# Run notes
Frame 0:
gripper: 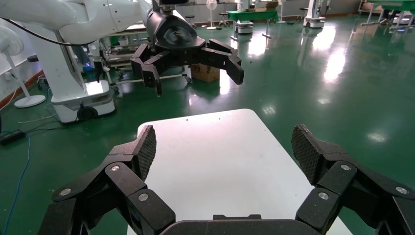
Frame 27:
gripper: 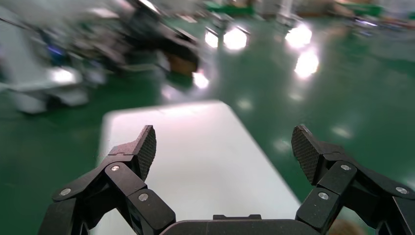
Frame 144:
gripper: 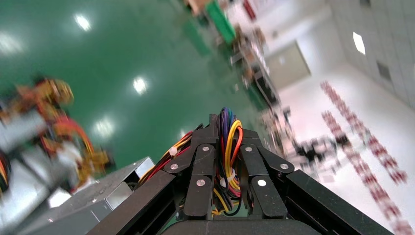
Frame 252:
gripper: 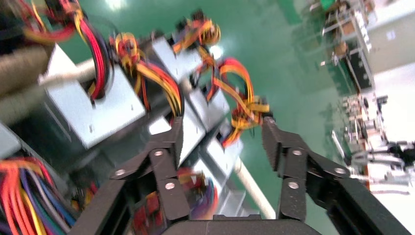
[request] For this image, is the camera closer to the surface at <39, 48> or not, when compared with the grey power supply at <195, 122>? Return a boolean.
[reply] True
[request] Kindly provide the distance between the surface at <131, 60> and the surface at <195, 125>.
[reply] Approx. 12.0 centimetres.
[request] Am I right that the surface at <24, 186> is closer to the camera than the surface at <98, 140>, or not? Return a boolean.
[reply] True
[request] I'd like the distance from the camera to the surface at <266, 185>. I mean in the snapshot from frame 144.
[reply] Approx. 8.7 centimetres.
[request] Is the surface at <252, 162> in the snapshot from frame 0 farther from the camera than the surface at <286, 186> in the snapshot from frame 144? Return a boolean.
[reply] True
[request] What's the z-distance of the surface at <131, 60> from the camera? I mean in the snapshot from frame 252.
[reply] Approx. 26.9 centimetres.
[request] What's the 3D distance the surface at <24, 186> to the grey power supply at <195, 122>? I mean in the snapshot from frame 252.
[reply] Approx. 20.7 centimetres.
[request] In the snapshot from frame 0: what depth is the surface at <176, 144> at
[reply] Approx. 79.3 centimetres.
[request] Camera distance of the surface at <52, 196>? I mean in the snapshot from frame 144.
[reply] Approx. 33.6 centimetres.
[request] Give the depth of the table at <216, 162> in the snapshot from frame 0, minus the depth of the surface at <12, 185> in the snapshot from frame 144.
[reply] 41.2 centimetres.
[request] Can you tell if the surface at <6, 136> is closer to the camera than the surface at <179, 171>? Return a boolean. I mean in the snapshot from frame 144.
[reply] False
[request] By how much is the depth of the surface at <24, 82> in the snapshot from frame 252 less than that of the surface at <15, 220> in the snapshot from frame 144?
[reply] 5.3 centimetres.
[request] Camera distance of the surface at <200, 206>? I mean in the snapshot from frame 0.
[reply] Approx. 56.8 centimetres.
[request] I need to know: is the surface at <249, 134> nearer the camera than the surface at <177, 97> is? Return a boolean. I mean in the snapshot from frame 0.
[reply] True
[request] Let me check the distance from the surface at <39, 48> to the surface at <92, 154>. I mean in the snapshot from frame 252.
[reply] Approx. 15.6 centimetres.
